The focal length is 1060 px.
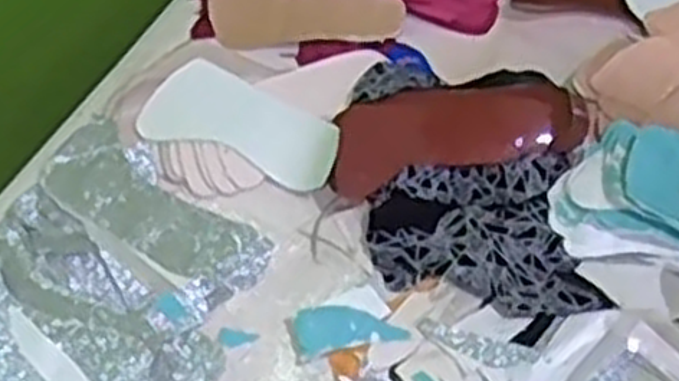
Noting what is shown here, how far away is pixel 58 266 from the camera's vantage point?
768mm

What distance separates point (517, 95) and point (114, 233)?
1.064 ft

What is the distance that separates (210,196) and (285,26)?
0.18m

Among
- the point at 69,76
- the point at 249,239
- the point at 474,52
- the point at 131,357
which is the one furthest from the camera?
the point at 69,76

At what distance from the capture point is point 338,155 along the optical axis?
80.3cm

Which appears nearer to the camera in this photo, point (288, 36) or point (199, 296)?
point (199, 296)

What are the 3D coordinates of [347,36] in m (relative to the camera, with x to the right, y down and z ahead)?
(0.007, -0.128, 0.881)

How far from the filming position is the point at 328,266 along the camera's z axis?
78.5 centimetres

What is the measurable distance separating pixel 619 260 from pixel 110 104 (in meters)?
0.42

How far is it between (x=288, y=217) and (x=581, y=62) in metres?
0.28

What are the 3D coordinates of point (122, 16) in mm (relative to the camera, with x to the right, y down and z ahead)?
(-280, -226, 1384)

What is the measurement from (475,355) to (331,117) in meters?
0.21

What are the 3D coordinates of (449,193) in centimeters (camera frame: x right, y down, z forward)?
(8.3, 0.2, 80.0)

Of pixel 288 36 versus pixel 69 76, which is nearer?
pixel 288 36

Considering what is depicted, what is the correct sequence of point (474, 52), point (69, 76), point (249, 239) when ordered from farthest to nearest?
point (69, 76)
point (474, 52)
point (249, 239)

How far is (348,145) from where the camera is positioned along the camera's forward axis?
806mm

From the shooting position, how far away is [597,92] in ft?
2.76

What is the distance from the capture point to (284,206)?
0.81 m

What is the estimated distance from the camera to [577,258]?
2.574ft

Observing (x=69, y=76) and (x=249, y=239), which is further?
(x=69, y=76)

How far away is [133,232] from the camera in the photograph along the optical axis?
0.79 m

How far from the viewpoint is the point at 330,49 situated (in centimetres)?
87.4
